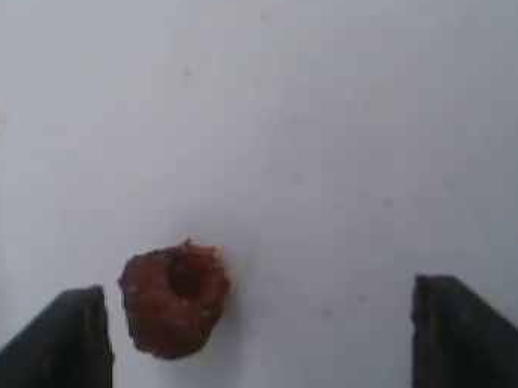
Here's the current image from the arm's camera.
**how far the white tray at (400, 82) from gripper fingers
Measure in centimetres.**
5.6 cm

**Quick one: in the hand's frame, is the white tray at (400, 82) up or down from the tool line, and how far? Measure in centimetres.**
up by 3.2 cm

